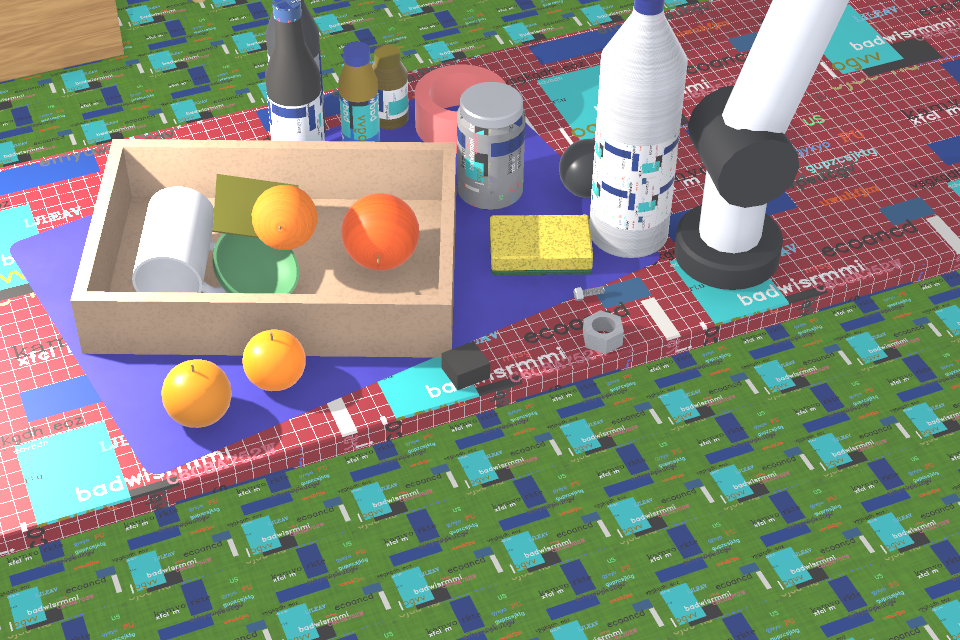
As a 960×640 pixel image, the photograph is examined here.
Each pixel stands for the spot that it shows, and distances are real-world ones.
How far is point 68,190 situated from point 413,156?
1.312 feet

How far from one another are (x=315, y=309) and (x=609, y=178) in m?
0.345

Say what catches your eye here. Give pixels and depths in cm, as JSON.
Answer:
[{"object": "bolt", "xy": [587, 292], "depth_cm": 181.2}, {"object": "block", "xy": [465, 365], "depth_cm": 171.4}]

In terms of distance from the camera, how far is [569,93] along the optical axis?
2078 mm

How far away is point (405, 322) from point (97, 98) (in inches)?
61.49

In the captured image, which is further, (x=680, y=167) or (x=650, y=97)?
(x=680, y=167)

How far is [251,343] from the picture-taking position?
1.692 metres

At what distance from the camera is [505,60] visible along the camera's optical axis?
2126 mm

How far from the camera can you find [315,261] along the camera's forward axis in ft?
6.074

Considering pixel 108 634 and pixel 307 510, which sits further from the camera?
pixel 307 510

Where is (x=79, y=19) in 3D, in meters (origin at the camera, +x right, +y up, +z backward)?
(-0.728, 0.546, -3.100)

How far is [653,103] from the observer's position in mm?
1719

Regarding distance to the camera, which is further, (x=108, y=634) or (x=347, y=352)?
(x=108, y=634)

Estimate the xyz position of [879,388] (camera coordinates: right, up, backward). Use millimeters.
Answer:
(606, -104, -2587)

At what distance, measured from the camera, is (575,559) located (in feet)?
7.707

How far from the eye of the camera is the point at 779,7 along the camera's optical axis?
164.0cm

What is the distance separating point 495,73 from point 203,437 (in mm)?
613

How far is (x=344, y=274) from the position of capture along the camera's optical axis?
1837mm
